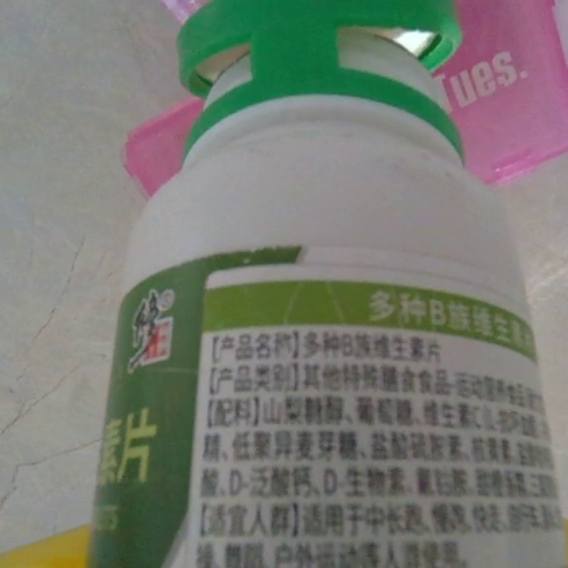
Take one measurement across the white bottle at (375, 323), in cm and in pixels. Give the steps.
Physical span ≈ 4.3 cm
Endpoints: (117, 323), (529, 323)
Span in pixels = 529 - 117 = 412 px
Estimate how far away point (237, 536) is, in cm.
3.9
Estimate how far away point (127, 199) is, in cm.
13.8
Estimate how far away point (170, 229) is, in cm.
5.3
